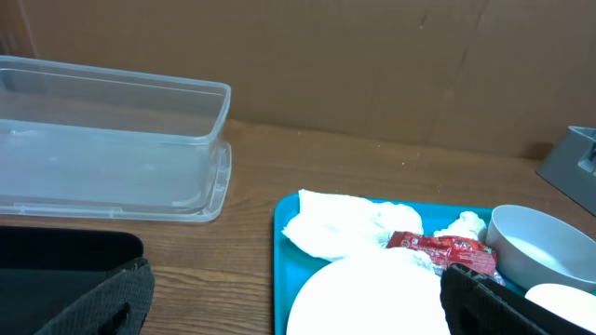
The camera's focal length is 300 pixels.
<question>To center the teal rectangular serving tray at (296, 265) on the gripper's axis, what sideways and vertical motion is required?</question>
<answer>left: 0.1 inches, down: 5.9 inches</answer>
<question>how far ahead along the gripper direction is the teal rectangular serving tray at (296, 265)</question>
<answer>~6.3 inches</answer>
